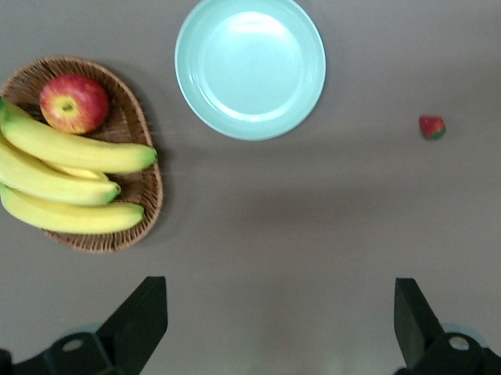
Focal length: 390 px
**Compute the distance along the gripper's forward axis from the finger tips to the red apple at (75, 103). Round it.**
It's 12 inches.

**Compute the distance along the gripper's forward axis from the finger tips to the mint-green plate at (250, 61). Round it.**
It's 15 inches.

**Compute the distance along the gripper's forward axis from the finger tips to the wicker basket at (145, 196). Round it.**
It's 15 inches.

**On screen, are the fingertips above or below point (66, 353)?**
In the photo, the fingertips are above point (66, 353).

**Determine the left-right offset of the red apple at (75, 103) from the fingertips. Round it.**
Maybe 11 inches to the left.

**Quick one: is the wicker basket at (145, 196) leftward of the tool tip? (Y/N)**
Y

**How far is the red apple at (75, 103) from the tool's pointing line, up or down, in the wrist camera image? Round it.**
Offset is 3 inches up.

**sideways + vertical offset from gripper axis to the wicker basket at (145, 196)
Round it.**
Go 9 inches to the left and 2 inches down.

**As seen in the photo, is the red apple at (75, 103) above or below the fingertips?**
The red apple at (75, 103) appears above the fingertips in the photo.

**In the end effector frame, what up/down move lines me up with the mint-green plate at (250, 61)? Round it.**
Looks like 5 inches up.

